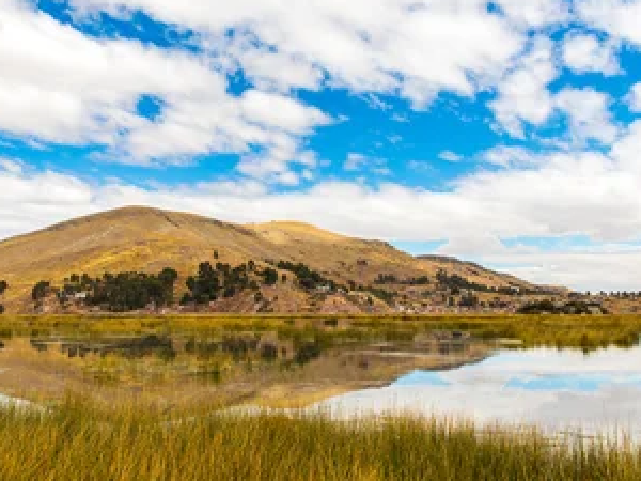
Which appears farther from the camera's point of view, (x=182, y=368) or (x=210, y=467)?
(x=182, y=368)

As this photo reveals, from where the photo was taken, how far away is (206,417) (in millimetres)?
13760

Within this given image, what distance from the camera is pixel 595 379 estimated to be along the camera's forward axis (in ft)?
96.2

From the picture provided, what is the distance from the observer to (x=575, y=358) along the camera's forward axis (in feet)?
130

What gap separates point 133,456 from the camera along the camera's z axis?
9613 mm

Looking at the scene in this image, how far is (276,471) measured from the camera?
30.8 ft

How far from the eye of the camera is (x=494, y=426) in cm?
1521

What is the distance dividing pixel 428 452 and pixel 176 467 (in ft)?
14.4

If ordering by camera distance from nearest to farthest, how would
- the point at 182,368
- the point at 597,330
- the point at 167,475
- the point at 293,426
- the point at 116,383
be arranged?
1. the point at 167,475
2. the point at 293,426
3. the point at 116,383
4. the point at 182,368
5. the point at 597,330

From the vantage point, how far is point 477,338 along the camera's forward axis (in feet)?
191

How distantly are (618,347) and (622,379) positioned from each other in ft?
67.5

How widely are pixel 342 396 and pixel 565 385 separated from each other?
956 cm

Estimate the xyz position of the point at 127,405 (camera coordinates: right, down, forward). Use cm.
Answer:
(-401, 338, 1426)

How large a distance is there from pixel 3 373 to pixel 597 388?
24289 millimetres

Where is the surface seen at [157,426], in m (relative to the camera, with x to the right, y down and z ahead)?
(-3.06, 3.44, 12.89)

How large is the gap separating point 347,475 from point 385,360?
2841 cm

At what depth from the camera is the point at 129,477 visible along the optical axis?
338 inches

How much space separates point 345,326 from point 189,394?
55030mm

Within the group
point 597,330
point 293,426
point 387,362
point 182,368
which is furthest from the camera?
point 597,330

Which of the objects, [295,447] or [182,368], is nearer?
[295,447]

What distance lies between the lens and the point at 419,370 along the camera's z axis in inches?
1282

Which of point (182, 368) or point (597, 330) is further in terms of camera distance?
point (597, 330)

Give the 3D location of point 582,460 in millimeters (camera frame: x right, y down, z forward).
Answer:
(4152, 3479, 11284)
